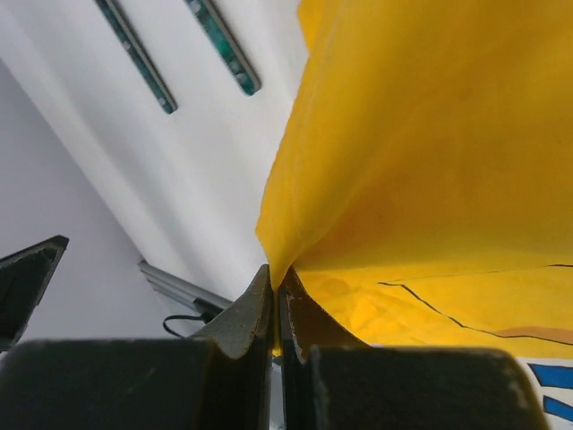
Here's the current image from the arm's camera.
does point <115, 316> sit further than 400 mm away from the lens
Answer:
yes
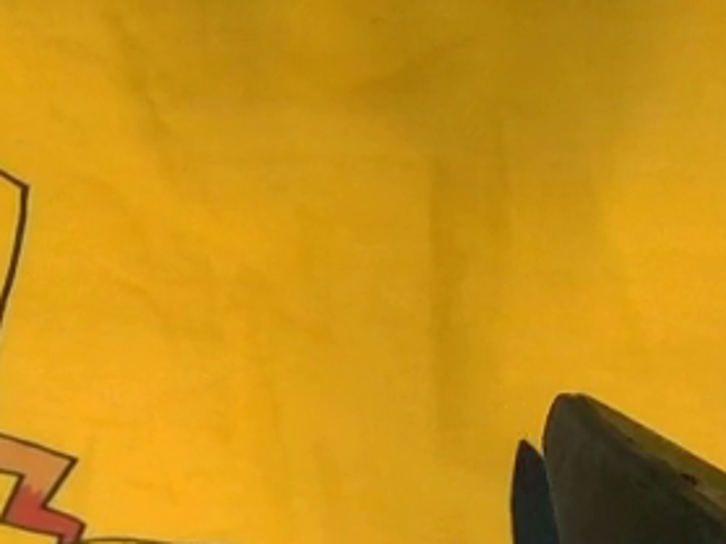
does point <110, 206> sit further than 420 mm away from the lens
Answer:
no
